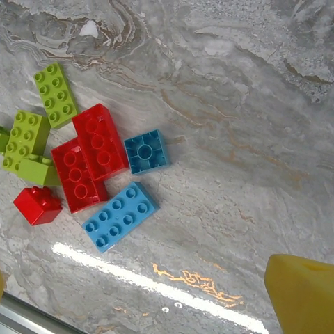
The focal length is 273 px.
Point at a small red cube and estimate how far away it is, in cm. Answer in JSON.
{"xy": [38, 206], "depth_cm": 24.7}
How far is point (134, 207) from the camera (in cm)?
23.2
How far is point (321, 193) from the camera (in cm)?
20.7
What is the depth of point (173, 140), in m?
0.245
